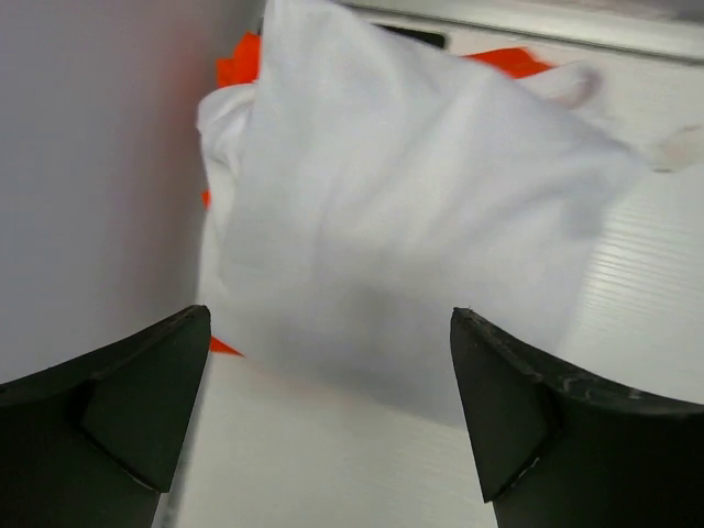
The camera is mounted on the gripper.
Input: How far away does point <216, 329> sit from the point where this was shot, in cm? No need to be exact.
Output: Looks like 29 cm.
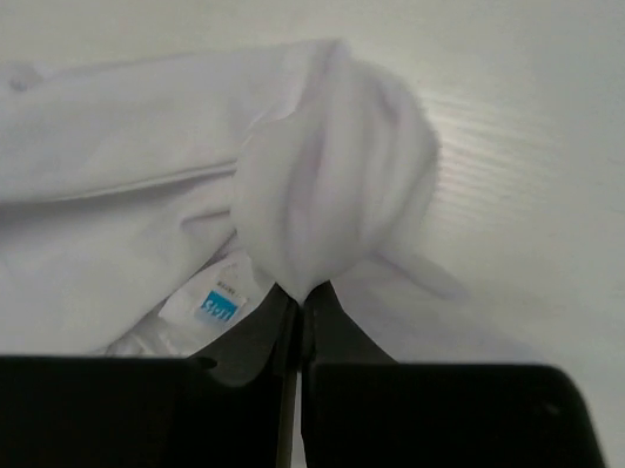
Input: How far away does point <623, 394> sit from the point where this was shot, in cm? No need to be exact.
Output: Looks like 22 cm.
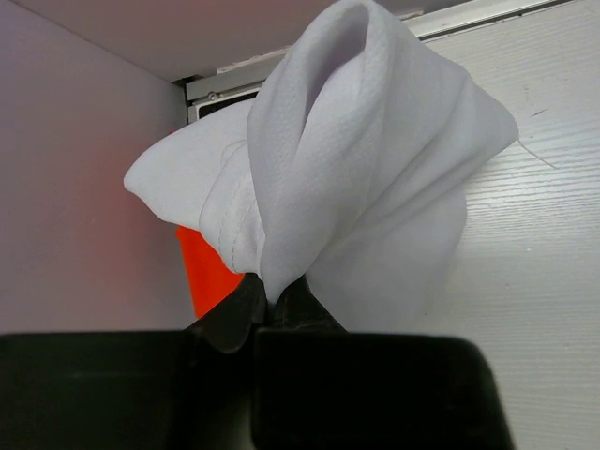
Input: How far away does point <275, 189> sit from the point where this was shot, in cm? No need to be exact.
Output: Looks like 11 cm.
